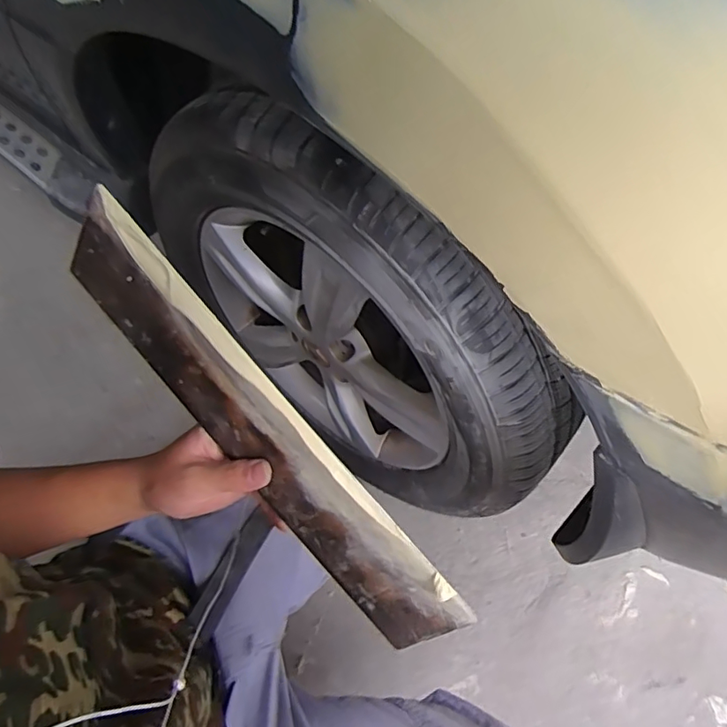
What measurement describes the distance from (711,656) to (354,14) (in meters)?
1.048

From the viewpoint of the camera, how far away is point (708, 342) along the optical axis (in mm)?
277

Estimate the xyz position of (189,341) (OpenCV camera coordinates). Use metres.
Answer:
(-0.119, -0.015, 0.354)

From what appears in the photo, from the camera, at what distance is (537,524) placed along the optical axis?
3.167 feet

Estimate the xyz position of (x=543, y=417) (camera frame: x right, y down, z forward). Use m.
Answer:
(0.185, 0.056, 0.536)

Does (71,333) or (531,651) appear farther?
(71,333)

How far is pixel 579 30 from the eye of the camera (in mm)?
212

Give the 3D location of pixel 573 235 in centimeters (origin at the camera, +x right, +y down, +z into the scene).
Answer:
(10.9, -6.7, 27.0)

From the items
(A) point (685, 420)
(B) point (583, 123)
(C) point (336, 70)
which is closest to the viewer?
(B) point (583, 123)

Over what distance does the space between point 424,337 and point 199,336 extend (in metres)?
0.225

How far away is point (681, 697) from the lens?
2.683 ft

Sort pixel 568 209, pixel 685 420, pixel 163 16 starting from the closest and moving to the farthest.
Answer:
pixel 568 209, pixel 685 420, pixel 163 16

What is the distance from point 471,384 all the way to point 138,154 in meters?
0.591

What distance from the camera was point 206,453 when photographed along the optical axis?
0.383m

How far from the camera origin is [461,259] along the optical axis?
1.497 ft

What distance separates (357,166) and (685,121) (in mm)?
289

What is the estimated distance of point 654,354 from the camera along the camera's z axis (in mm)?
303

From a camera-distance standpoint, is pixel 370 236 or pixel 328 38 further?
pixel 370 236

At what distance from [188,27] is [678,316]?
368 mm

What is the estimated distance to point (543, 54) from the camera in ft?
0.732

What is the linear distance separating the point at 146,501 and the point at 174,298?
0.161 m

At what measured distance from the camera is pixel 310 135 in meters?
0.467

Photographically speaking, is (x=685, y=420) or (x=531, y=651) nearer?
(x=685, y=420)
